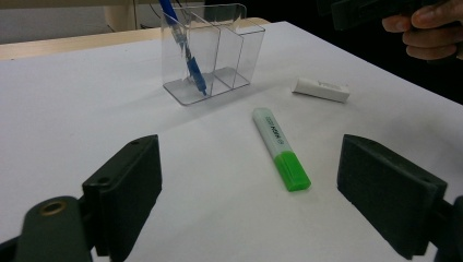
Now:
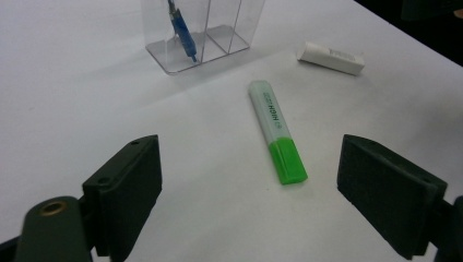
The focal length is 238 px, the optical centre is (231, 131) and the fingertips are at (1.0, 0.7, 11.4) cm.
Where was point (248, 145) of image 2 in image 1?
[255, 160]
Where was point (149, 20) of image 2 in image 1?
[167, 64]
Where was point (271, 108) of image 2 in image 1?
[273, 129]
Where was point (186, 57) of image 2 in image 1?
[197, 92]
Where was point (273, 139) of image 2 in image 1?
[277, 153]
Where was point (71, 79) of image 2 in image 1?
[102, 111]
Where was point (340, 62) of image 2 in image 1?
[328, 92]
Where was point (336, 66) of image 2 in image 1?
[326, 95]
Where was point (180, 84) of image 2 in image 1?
[194, 113]
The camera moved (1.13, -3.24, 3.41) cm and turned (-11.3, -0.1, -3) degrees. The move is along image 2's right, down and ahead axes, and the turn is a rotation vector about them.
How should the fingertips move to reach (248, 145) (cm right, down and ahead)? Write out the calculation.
Same point in image 1: (255, 160)
Lens distortion: small
Corrected for the turn = (255, 160) rotated by (11.3, 0.1, 3) degrees = (255, 114)
Disparity in y = 114 - 145 = -31 px
Pixels from centre = 114 - 131 = -17 px
Depth = (focal length * move down - pixels from centre * move ahead) / disparity = (238 * (-3.24) - (-17) * 3.41) / (-31) = (-771.12 - (-57.97)) / (-31) = -713.15 / (-31) = 23.0 cm
Right of the camera = (x - centre x) * depth / focal length = (248 - 231) * 23.0 / 238 = 1.6 cm
Down from the camera = (y - centre y) * depth / focal length = (145 - 131) * 23.0 / 238 = 1.4 cm
Offset = (right, down, depth) - fingertips = (1.6, 1.4, 23.0) - (1.0, 0.7, 11.4) = (0.6, 0.7, 11.6) cm
If I closed now, would that point be between the fingertips? no
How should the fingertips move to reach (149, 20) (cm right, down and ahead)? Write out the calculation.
Same point in image 1: (167, 64)
Lens distortion: small, but the shift is too small to rely on once the turn is undone
Estimated depth: about 24.3 cm
Right of the camera: about -8.5 cm
Down from the camera: about -11.5 cm
Offset = (right, down, depth) - fingertips = (-8.5, -11.5, 24.3) - (1.0, 0.7, 11.4) = (-9.5, -12.2, 12.9) cm
If I closed now, would that point be between the fingertips? no
